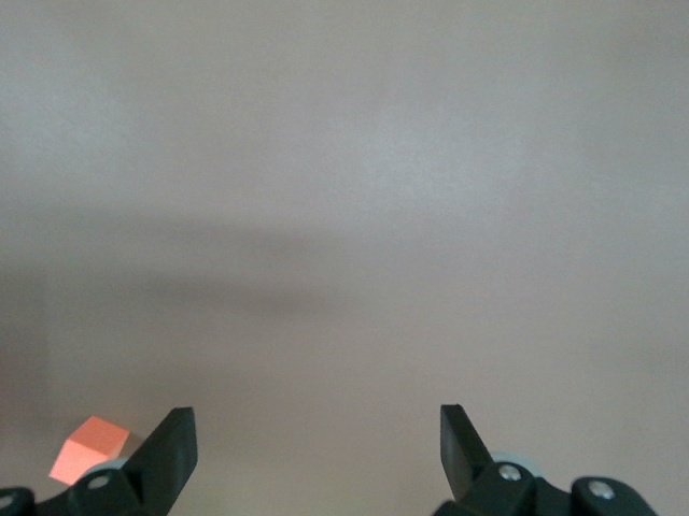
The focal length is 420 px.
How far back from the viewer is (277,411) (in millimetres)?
621

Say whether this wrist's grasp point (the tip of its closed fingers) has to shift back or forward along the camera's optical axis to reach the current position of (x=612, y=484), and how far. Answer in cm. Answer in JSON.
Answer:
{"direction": "back", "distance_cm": 6.8}

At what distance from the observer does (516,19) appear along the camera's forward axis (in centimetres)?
53.2

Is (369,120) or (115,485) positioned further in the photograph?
(369,120)

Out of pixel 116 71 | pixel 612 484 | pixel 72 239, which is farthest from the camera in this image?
pixel 72 239

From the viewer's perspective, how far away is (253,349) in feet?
1.98

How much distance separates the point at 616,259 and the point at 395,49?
1.380 feet

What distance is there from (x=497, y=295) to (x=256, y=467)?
44.7 cm

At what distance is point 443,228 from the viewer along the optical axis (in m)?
0.58

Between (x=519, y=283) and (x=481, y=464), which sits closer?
(x=481, y=464)

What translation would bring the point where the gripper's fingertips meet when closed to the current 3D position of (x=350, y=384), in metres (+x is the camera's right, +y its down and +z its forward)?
(0.015, 0.124, 0.451)

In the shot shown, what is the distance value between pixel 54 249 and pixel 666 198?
0.85m

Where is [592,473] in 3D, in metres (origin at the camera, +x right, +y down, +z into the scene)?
(0.382, 0.333, 0.642)

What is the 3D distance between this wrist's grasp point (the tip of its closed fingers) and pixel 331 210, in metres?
0.43

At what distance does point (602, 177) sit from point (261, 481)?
26.28 inches

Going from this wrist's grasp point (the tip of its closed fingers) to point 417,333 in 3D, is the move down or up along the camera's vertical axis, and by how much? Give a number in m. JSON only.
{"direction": "down", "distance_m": 0.047}

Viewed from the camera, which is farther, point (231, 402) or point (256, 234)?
point (231, 402)

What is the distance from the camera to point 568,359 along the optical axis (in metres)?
0.61

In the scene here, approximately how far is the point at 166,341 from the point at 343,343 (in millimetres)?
258

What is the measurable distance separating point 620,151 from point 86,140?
28.31 inches

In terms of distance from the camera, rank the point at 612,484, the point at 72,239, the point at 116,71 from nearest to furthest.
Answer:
the point at 612,484
the point at 116,71
the point at 72,239

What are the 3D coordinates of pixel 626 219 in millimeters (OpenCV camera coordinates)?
(387, -55, 574)

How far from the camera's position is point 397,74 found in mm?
542

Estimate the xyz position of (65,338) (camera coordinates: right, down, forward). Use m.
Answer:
(-0.410, 0.114, 0.600)

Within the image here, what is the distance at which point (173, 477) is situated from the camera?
134 millimetres

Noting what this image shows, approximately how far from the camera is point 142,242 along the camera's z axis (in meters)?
0.58

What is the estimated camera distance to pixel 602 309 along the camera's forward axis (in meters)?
0.60
